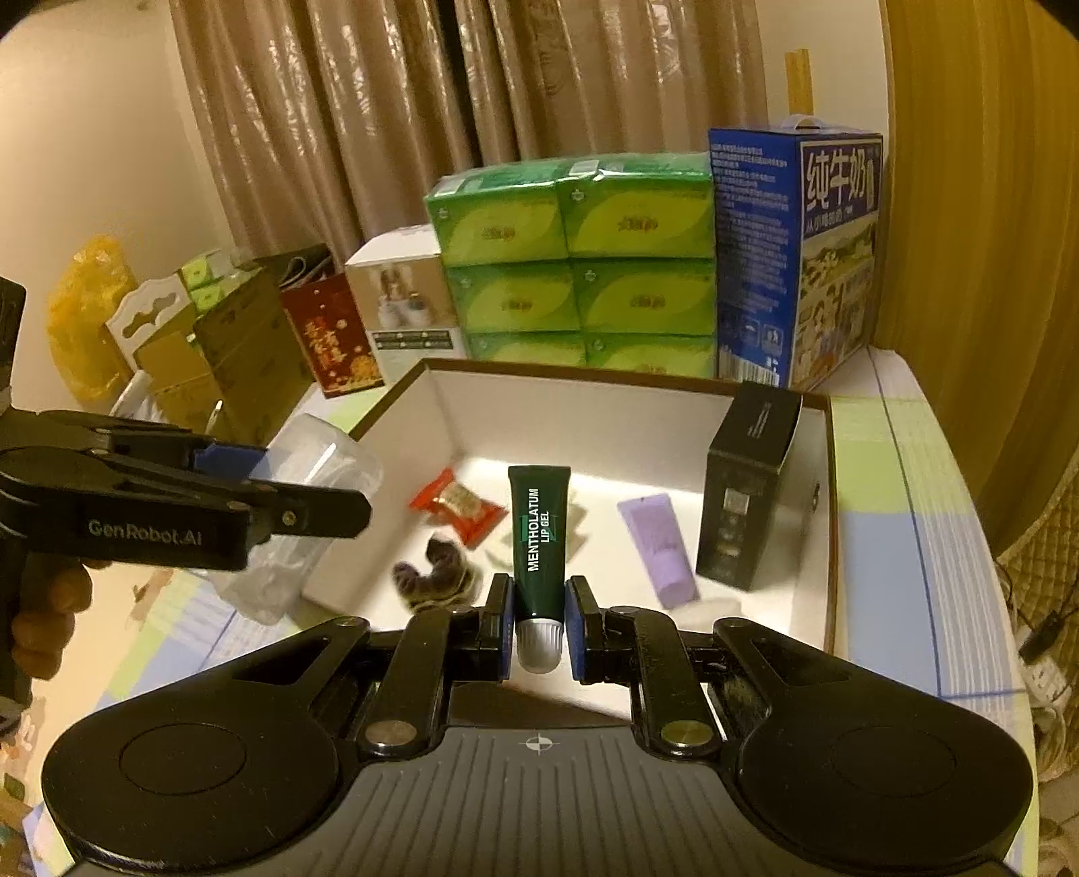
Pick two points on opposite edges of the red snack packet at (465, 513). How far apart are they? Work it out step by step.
Physical span ~ 7.1 cm
Opposite edges: (426, 485), (491, 532)
Apparent span = sqrt((491 - 426)**2 + (532 - 485)**2) = 80 px
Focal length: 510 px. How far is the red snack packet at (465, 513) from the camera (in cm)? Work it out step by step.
Distance = focal length * physical span / apparent span = 510 * 7.1 / 80 = 45.3 cm
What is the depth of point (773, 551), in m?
0.354
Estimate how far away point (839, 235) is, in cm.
38.5
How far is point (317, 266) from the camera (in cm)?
135.8
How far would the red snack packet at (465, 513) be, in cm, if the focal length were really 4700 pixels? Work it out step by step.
Distance = focal length * physical span / apparent span = 4700 * 7.1 / 80 = 417.1 cm
